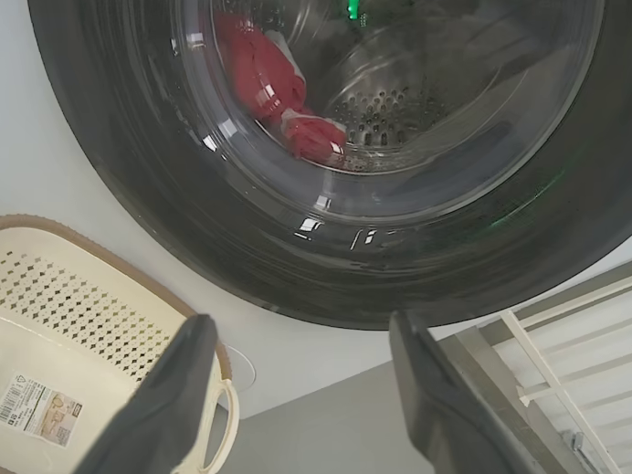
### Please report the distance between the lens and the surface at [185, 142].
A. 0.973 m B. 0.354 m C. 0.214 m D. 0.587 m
B

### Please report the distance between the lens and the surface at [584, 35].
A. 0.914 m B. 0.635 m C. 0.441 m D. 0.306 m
D

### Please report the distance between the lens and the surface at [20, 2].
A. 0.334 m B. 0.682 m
A

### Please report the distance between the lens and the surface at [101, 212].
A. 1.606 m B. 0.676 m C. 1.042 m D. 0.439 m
D

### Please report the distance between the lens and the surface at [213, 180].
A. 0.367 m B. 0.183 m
A

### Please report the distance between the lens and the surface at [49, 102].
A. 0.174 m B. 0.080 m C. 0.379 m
C

